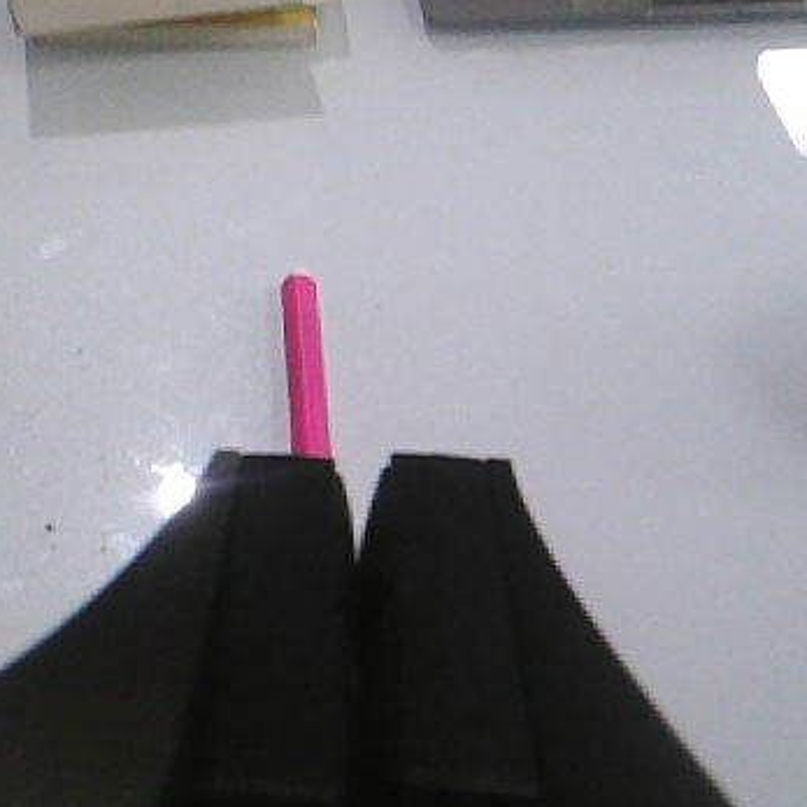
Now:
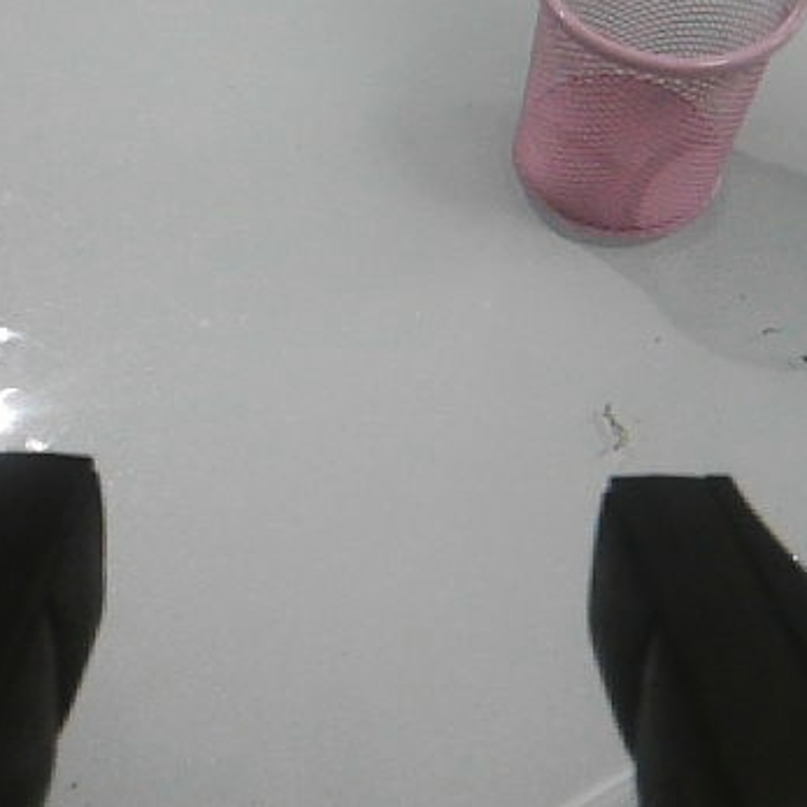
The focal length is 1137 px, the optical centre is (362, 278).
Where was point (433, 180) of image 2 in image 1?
[781, 403]
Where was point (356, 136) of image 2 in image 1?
[716, 342]
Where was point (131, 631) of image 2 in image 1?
hidden
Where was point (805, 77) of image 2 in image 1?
out of view
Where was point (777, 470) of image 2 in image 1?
out of view
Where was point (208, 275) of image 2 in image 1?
[554, 421]
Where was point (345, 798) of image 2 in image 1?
out of view
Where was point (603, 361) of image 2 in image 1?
out of view
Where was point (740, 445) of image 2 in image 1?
out of view
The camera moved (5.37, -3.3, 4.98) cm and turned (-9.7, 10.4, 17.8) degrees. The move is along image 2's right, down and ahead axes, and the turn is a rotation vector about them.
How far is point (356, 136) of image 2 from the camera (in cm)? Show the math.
Match in image 1: (716, 342)
Lens distortion: small
Corrected for the turn = (716, 342) rotated by (9.7, -10.4, -17.8) degrees = (478, 75)
Shift in x = 478 - 356 = 122 px
Pixels from centre = 478 - 362 = 116 px
Depth = (focal length * move right - pixels from centre * move ahead) / shift = (1137 * 5.37 - 116 * 4.98) / 122 = (6105.69 - 577.68) / 122 = 5528.01 / 122 = 45.3 cm
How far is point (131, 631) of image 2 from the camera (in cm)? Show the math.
Match in image 1: hidden, so can't triangulate
Estimated depth: about 35.6 cm
